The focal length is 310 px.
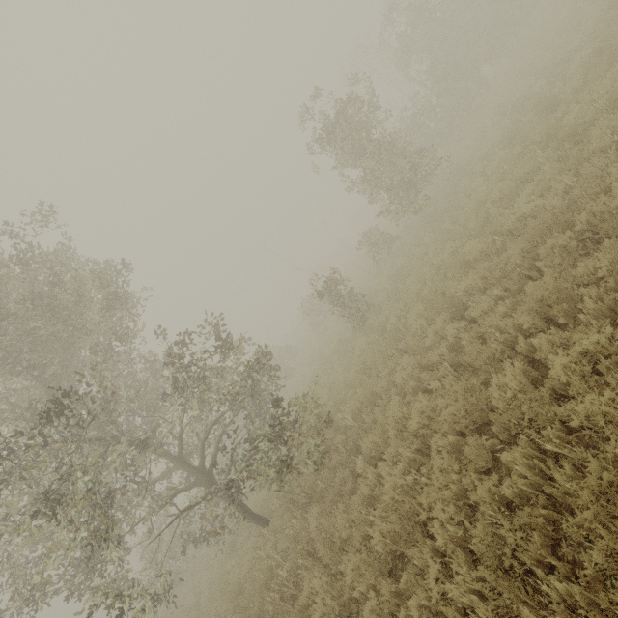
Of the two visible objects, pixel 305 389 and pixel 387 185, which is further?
pixel 305 389

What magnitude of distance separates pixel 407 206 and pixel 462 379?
9702 millimetres

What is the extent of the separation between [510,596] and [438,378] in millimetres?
3771

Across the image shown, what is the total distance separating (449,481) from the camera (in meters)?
4.51

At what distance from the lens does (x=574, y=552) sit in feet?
9.92

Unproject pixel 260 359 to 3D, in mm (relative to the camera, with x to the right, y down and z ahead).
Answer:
(-1489, 1548, 9438)

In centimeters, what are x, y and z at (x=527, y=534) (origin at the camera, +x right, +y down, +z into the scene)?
(236, 243, 333)

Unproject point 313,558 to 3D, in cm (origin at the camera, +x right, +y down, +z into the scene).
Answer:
(9, 528, 654)

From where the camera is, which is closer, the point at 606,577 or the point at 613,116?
the point at 606,577

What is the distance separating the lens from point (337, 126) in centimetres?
1247

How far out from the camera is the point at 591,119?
6.84 metres

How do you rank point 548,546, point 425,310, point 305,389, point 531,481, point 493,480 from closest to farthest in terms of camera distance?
point 548,546 → point 531,481 → point 493,480 → point 425,310 → point 305,389

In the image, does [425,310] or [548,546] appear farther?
[425,310]

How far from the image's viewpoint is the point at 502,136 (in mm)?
10328

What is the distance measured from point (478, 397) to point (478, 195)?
7.33 m

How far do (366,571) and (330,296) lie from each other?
10.3 metres

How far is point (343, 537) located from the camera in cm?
608

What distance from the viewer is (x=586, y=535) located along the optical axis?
119 inches

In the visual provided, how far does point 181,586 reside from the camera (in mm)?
16859

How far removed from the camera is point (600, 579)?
107 inches

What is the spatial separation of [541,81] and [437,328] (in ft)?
33.6

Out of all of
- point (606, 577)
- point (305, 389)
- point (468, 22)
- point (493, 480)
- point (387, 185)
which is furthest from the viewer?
point (468, 22)

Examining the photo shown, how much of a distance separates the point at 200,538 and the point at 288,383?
11.7m
